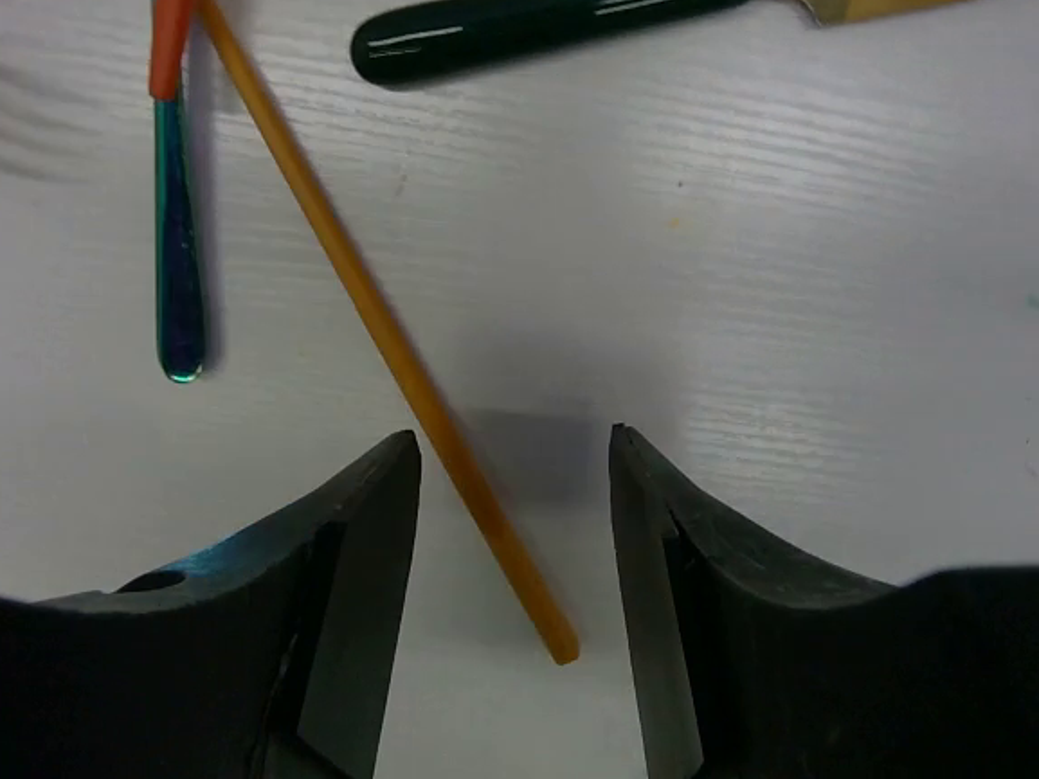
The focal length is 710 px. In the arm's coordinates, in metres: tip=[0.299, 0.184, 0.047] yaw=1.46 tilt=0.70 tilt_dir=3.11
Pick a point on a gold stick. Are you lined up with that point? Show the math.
Gold stick: at (346, 265)
Going straight down, the gripper lands at: (523, 416)
Gap right in the picture ≈ -0.038 m
Gap up in the picture ≈ 0.037 m
Picture right, in the arm's axes = (cos(yaw), sin(yaw)) = (cos(1.46), sin(1.46)) = (0.111, 0.994)
Picture up, in the arm's axes = (-sin(yaw), cos(yaw)) = (-0.994, 0.111)
Move = gap right × picture right + gap up × picture up = -0.038 × (0.111, 0.994) + 0.037 × (-0.994, 0.111) = (-0.041, -0.034) m
Target = tip + move = (0.299, 0.184) + (-0.041, -0.034) = (0.258, 0.150) m
Distance to move = √((-0.041)² + (-0.034)²) = 0.053 m
Lined up (within 0.02 m)? 0.053 ≥ 0.02, so no
